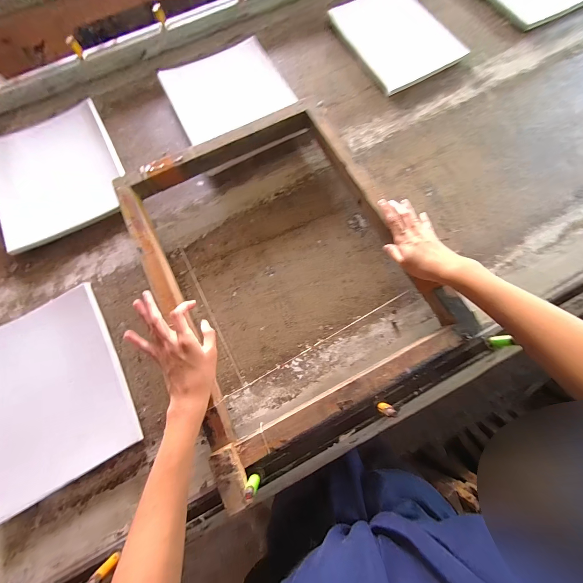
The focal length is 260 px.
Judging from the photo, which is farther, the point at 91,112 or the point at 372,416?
the point at 91,112

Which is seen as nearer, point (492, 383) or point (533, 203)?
point (533, 203)

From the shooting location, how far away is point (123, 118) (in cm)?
55.5

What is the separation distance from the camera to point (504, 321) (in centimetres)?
30.0

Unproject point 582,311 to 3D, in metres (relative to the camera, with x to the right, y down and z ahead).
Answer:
(0.467, 0.032, 0.415)

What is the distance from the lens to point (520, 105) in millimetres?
521

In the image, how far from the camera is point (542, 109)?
20.17 inches

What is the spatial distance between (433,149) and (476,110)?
5.23 inches

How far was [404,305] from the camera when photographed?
1.396 ft

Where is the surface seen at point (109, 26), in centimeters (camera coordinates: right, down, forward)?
(-61.3, -89.6, 87.4)

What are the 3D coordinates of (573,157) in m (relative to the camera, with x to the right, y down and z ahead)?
(0.528, -0.251, 0.484)

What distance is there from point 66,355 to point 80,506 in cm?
21.4

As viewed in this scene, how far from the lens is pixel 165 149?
1.782 feet

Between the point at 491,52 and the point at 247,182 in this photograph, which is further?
the point at 491,52

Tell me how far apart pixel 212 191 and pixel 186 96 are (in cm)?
22.9

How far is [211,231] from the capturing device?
0.480 metres

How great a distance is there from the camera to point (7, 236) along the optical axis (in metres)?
0.468

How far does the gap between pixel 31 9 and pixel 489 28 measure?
1.262 meters

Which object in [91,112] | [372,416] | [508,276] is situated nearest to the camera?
[372,416]

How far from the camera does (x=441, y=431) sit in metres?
1.130

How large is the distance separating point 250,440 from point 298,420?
0.067 m

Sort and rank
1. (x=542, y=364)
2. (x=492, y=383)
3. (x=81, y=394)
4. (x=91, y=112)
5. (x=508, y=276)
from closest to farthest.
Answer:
(x=542, y=364) → (x=81, y=394) → (x=508, y=276) → (x=91, y=112) → (x=492, y=383)

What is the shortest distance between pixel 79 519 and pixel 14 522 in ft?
0.287
